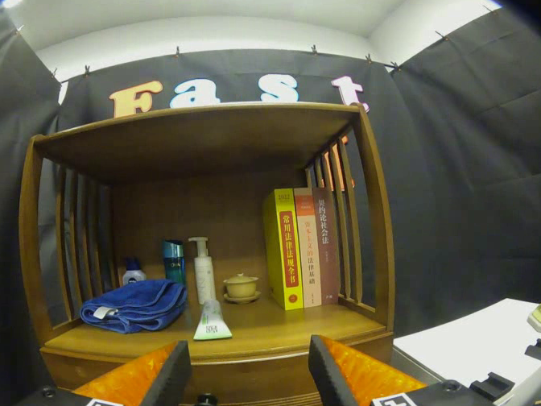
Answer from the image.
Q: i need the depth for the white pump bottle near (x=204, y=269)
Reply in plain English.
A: The estimated depth of the white pump bottle near (x=204, y=269) from the camera is 0.672 m.
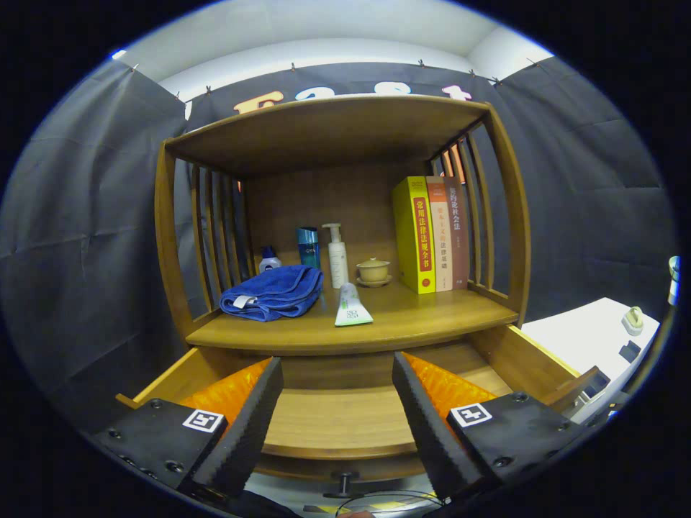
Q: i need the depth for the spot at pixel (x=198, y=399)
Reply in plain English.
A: The estimated depth of the spot at pixel (x=198, y=399) from the camera is 0.077 m.
